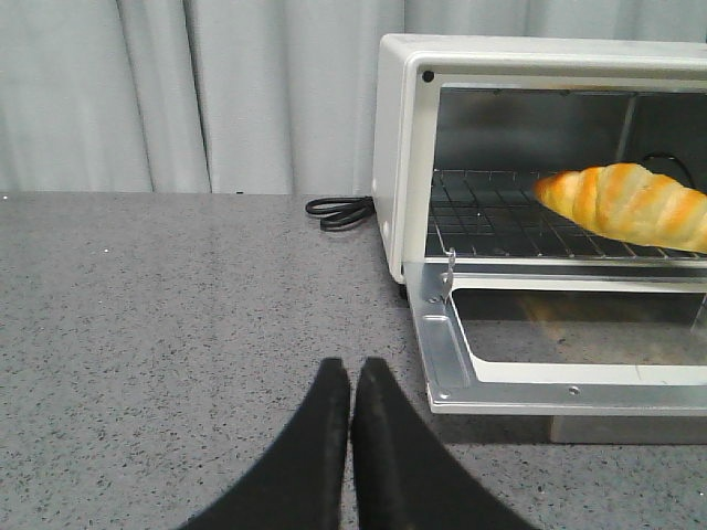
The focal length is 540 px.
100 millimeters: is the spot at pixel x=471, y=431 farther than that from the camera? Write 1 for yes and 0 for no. 1
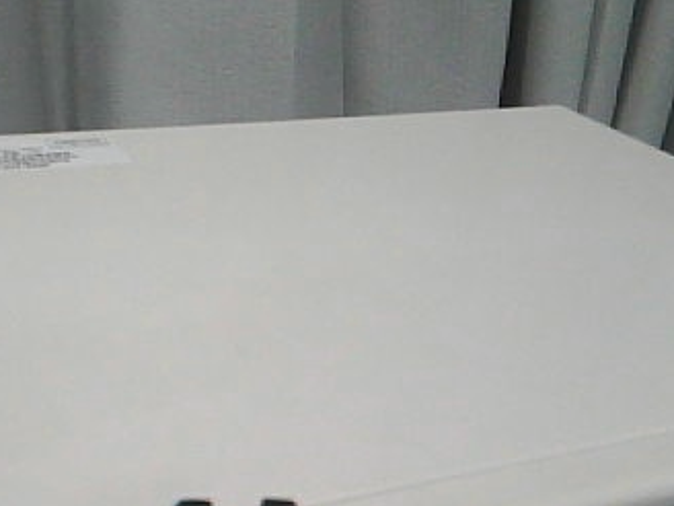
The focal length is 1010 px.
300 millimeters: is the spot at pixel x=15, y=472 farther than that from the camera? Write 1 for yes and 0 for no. 0
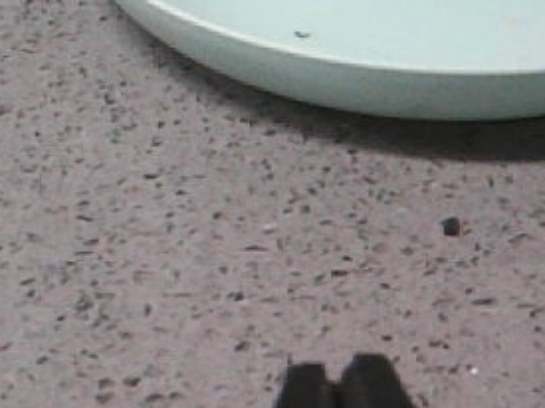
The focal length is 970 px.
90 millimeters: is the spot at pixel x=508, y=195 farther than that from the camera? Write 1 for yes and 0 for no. 1
